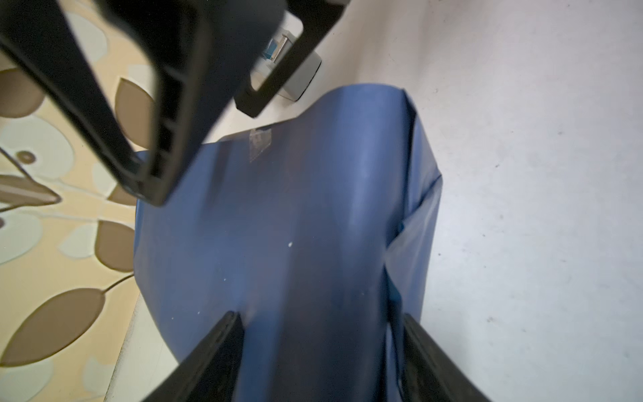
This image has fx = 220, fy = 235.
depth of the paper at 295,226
I'd estimate 9.7 cm.
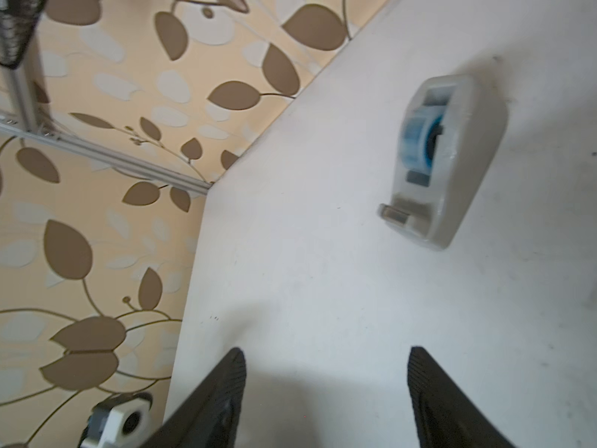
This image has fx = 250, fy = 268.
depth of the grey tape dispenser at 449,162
I'd estimate 15.9 cm.
